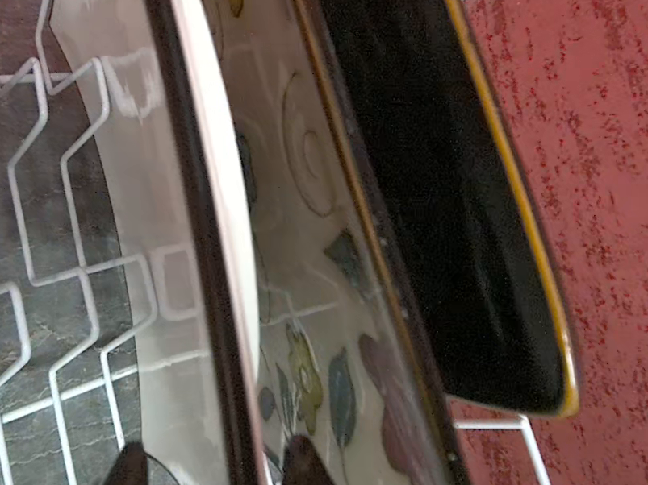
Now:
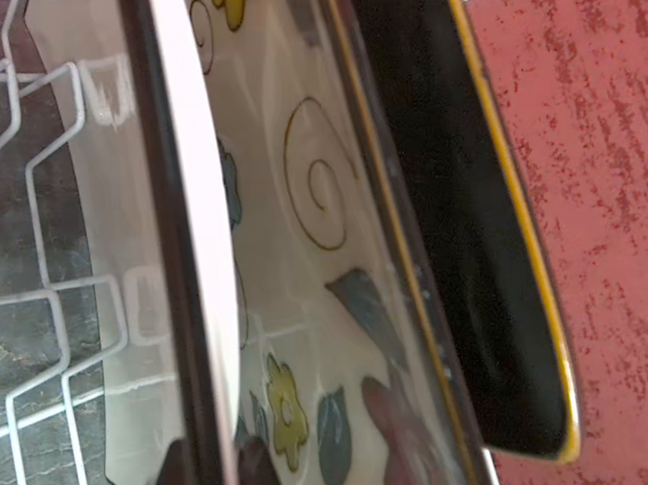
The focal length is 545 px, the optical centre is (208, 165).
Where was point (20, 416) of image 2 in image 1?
[63, 389]
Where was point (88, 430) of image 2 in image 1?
[129, 405]
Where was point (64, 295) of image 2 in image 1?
[98, 276]
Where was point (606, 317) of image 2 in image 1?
out of view
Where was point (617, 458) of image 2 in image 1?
out of view
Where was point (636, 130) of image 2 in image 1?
out of view
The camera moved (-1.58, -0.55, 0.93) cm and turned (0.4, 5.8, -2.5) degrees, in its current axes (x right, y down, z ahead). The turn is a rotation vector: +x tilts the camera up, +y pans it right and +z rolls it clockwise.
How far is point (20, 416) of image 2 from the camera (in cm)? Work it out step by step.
Same point in image 1: (63, 389)
Lens distortion: small, but non-square pixels can throw off triangulation
Depth by eye ≈ 24.9 cm
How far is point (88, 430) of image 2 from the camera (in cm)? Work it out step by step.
Same point in image 1: (129, 405)
Lens distortion: small, but non-square pixels can throw off triangulation
Depth by eye ≈ 26.7 cm
